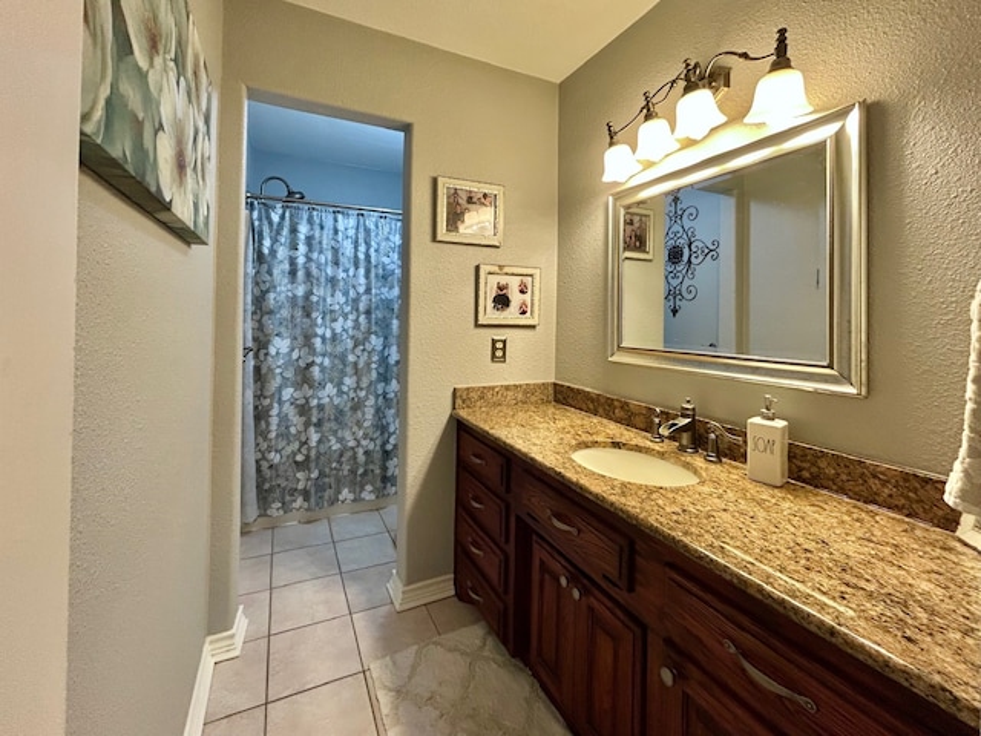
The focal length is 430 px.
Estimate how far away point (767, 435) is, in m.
1.120
